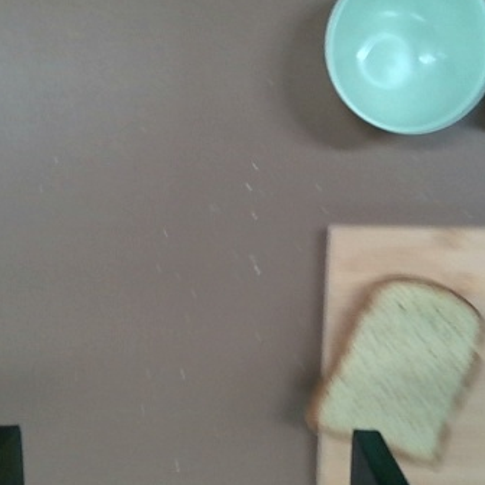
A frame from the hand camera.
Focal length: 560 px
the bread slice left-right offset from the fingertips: Right by 6 inches
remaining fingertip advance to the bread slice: 11 inches
